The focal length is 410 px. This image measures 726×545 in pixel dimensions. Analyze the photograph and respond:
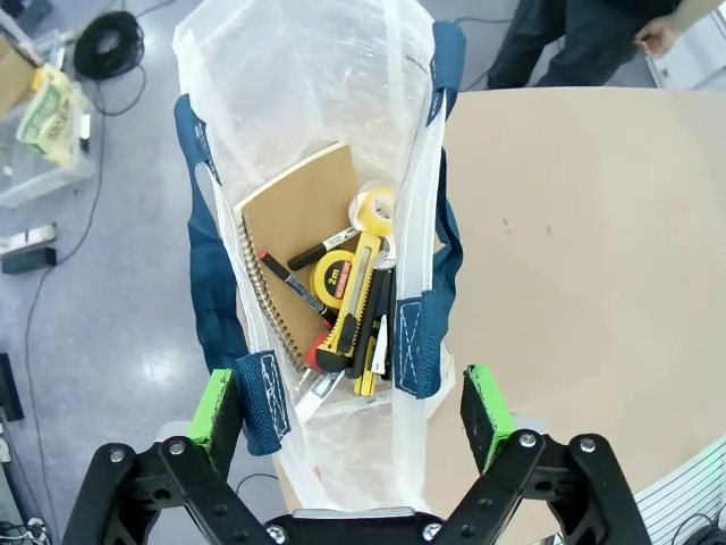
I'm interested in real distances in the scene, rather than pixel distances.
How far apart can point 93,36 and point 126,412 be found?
156.8 centimetres

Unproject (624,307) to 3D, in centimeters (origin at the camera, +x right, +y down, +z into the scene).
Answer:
(34.6, 3.8, 46.7)

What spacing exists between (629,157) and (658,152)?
0.07m

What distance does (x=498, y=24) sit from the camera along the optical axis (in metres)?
1.38

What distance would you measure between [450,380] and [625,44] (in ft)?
2.96

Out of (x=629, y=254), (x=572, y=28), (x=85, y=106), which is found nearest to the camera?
(x=629, y=254)

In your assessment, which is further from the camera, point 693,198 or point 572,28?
point 572,28

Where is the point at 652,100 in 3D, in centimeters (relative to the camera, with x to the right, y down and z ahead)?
(46.1, -28.2, 49.3)

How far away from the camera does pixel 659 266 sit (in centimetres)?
47.4

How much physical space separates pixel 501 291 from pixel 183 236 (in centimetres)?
117.5

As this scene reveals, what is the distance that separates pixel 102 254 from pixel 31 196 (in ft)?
1.55

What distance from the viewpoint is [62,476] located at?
1218 mm

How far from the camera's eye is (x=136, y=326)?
1.29 meters

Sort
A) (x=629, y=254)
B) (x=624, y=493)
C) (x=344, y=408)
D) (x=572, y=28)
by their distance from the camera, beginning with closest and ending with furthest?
(x=624, y=493)
(x=344, y=408)
(x=629, y=254)
(x=572, y=28)

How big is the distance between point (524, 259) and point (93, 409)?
5.012 ft

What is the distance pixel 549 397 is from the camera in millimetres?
454

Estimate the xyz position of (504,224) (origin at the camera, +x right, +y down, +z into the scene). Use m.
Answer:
(0.168, -0.064, 0.465)

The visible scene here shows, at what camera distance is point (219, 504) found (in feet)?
0.25

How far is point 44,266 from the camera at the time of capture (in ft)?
4.14

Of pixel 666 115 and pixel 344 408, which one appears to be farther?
pixel 666 115

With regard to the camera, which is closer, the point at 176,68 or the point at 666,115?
the point at 666,115

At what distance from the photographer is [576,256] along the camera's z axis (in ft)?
1.53

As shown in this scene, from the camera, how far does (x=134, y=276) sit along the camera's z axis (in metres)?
1.30
